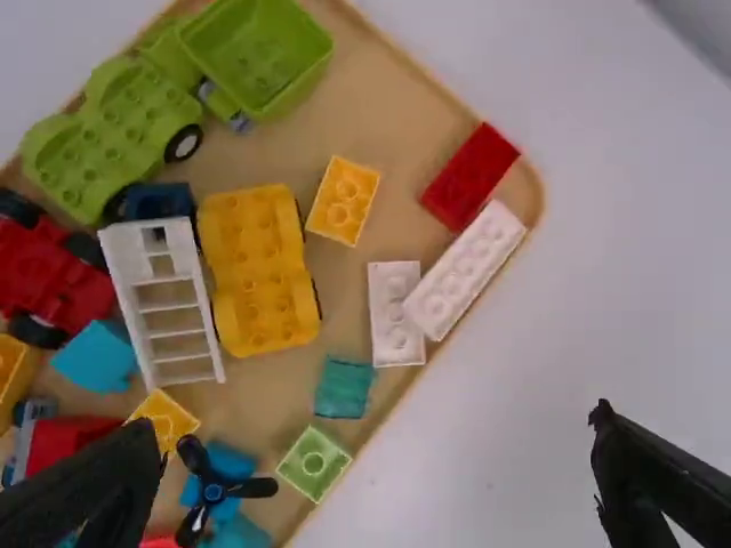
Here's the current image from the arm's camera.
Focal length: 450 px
Q: Looking at the front of a transparency of this image, is the yellow car on the right or left of the blocks?
A: Left.
Q: If the gripper were lined up over the yellow car but meant to reach the blocks, which way should it shift in the image, left or right?
A: Right.
